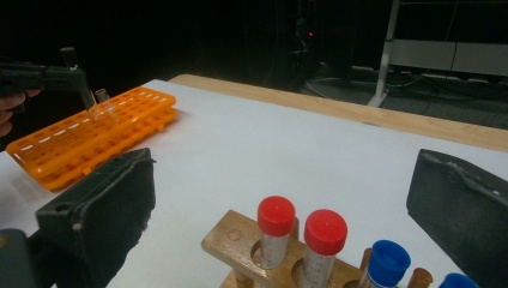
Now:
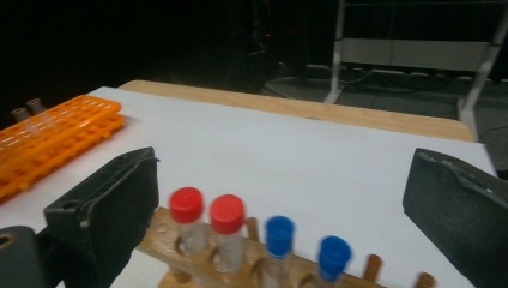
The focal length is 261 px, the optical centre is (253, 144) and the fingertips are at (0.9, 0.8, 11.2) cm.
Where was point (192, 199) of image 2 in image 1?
[284, 211]
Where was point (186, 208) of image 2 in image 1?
[278, 220]
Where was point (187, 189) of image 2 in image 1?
[277, 198]
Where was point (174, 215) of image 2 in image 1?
[262, 226]
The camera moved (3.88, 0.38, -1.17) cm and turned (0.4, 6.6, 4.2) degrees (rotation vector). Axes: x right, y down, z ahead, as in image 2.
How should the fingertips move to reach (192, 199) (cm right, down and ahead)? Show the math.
Same point in image 1: (284, 211)
Lens distortion: small
With the camera's turn undone = (284, 211) rotated by (-0.4, -6.6, -4.2) degrees = (259, 211)
Parallax in x = 259 − 192 = 67 px
Pixels from centre = 259 − 253 = 6 px
Depth = (focal length × move right − pixels from centre × move ahead) ÷ parallax = (261 × 3.88 − 6 × (-1.17)) ÷ 67 = (1012.68 − (-7.02)) ÷ 67 = 1019.7 ÷ 67 = 15.2 cm
Right of the camera = (x − centre x) × depth ÷ focal length = (192 − 253) × 15.2 ÷ 261 = -3.6 cm
Down from the camera = (y − centre y) × depth ÷ focal length = (199 − 144) × 15.2 ÷ 261 = 3.2 cm
From the fingertips = (right, down, depth) − fingertips = (-3.6, 3.2, 15.2) − (0.9, 0.8, 11.2) = (-4.5, 2.4, 4.0) cm
Would the fingertips close on that exact spot? no
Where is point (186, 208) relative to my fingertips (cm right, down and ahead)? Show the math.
Same point in image 1: (278, 220)
Lens distortion: small
With the camera's turn undone = (278, 220) rotated by (-0.4, -6.6, -4.2) degrees = (253, 221)
Parallax in x = 253 − 186 = 67 px
Pixels from centre = 253 − 253 = 0 px
Depth = (focal length × move right − pixels from centre × move ahead) ÷ parallax = (261 × 3.88 − 0 × (-1.17)) ÷ 67 = (1012.68 − 0) ÷ 67 = 1012.68 ÷ 67 = 15.1 cm
Right of the camera = (x − centre x) × depth ÷ focal length = (186 − 253) × 15.1 ÷ 261 = -3.9 cm
Down from the camera = (y − centre y) × depth ÷ focal length = (208 − 144) × 15.1 ÷ 261 = 3.7 cm
From the fingertips = (right, down, depth) − fingertips = (-3.9, 3.7, 15.1) − (0.9, 0.8, 11.2) = (-4.8, 2.9, 3.9) cm
Would the fingertips close on that exact spot? no
